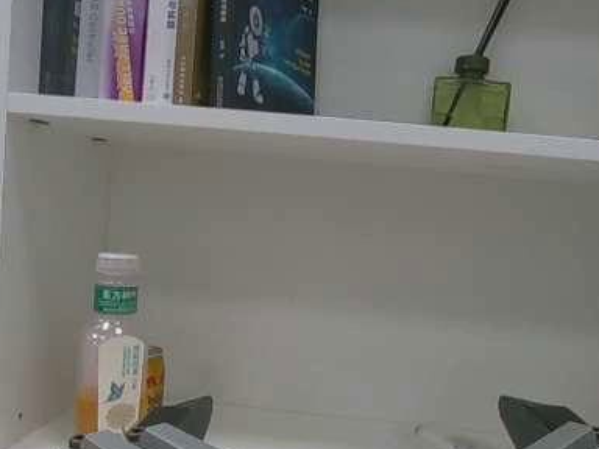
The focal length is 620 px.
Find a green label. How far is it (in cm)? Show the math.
Location: (113, 298)
Opposite edges: (94, 298), (136, 301)
Apparent span = sqrt((136 - 94)^2 + (301 - 298)^2) = 42 px
True span: about 4.0 cm
Distance from the camera = focal length * true span / apparent span = 620 * 4.0 / 42 = 59.0 cm
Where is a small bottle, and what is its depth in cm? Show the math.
Location: (484, 98)
Opposite edges: (433, 88), (511, 95)
Apparent span = sqrt((511 - 433)^2 + (95 - 88)^2) = 78 px
True span: about 8.9 cm
Distance from the camera = focal length * true span / apparent span = 620 * 8.9 / 78 = 70.7 cm
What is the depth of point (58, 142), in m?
0.640
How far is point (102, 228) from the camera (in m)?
0.770
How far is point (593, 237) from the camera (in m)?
0.752
